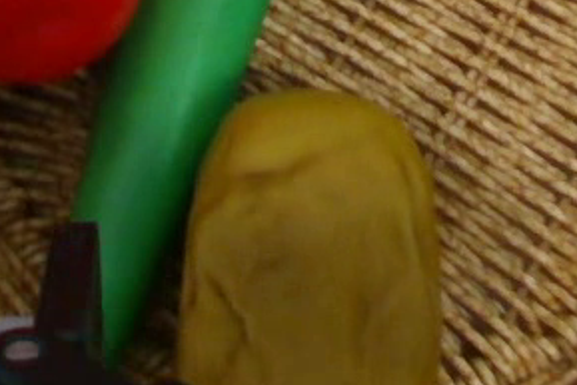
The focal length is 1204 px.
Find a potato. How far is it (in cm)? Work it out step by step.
Position in the image: (308, 262)
Opposite edges: (182, 266), (440, 275)
Apparent span = √((440 − 182)² + (275 − 266)²) = 258 px
Physical span ≈ 4.5 cm
Depth = focal length × physical span ÷ apparent span = 1204 × 4.5 ÷ 258 = 21.0 cm
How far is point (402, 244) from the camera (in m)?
0.210
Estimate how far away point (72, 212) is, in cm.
25.6
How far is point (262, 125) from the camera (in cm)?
22.4
